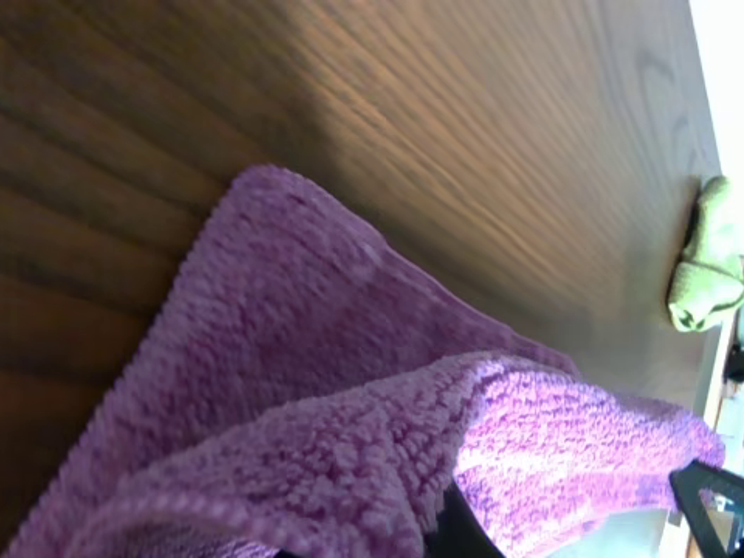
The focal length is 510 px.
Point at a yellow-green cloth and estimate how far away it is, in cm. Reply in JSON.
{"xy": [707, 279], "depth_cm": 51.8}
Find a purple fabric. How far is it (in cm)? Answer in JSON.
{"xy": [304, 318], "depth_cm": 12.8}
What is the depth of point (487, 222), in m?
0.210
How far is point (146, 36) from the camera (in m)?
0.095
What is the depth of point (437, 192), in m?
0.178
